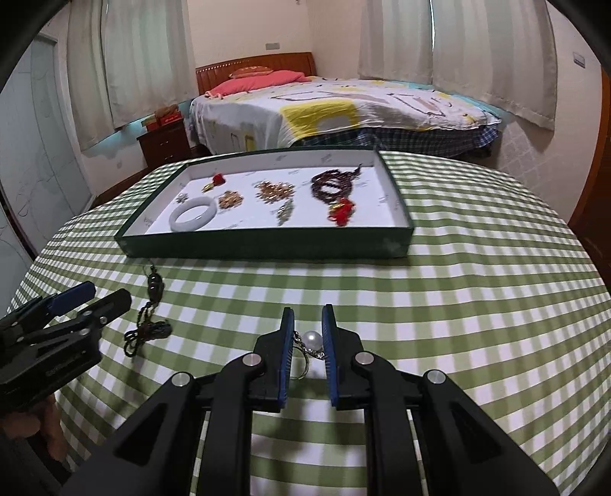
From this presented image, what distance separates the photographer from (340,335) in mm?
95

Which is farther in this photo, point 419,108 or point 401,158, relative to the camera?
point 419,108

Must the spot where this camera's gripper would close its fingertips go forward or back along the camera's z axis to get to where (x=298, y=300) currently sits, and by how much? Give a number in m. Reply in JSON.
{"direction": "forward", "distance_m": 0.053}

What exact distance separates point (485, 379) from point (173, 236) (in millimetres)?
295

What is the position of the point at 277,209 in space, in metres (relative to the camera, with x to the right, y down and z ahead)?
(-0.037, -0.057, 0.275)

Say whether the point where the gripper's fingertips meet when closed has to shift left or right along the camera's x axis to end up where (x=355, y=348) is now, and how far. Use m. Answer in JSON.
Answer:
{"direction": "right", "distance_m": 0.018}

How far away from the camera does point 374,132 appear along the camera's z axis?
59.7cm

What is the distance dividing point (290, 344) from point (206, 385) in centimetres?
3.9

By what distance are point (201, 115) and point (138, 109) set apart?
0.90m

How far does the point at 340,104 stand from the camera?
20.41 inches

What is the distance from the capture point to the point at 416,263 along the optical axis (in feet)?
0.65

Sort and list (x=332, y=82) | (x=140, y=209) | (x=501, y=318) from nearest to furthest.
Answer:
(x=501, y=318) < (x=140, y=209) < (x=332, y=82)

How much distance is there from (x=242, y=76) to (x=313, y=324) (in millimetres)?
2352

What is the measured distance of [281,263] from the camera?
8.37 inches

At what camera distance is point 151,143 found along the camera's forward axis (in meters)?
1.58

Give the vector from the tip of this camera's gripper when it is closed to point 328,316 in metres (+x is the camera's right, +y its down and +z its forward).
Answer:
(0.008, -0.008, -0.019)

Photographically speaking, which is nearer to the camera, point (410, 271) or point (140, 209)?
point (410, 271)

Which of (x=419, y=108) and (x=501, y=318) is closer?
(x=501, y=318)

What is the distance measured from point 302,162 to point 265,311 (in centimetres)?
26.3

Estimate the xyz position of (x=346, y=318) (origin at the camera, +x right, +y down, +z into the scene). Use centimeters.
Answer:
(2.8, 4.5, 16.7)

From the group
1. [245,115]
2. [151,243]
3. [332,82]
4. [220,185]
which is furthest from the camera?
[332,82]

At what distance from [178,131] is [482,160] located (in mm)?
2487

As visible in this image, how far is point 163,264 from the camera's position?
22.5 centimetres

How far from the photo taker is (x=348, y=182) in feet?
0.97

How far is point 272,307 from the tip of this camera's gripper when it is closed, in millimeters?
58

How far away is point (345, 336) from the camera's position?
0.307 ft

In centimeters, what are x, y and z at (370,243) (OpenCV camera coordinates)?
(5.2, -1.1, 19.2)
